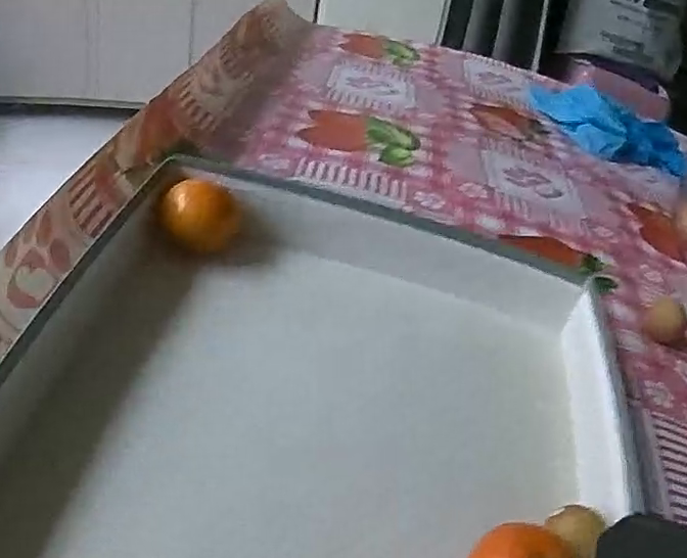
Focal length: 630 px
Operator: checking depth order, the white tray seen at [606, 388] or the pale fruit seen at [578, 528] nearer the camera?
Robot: Measured from the camera, the closer of the white tray seen at [606, 388] and the pale fruit seen at [578, 528] is the pale fruit.
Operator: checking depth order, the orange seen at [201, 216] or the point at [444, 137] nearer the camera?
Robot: Measured from the camera, the closer of the orange seen at [201, 216] and the point at [444, 137] is the orange seen at [201, 216].
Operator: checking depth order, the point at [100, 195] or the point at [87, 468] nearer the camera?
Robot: Measured from the camera, the closer of the point at [100, 195] and the point at [87, 468] is the point at [87, 468].
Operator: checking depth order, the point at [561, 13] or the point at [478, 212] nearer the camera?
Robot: Measured from the camera, the closer of the point at [561, 13] and the point at [478, 212] is the point at [478, 212].
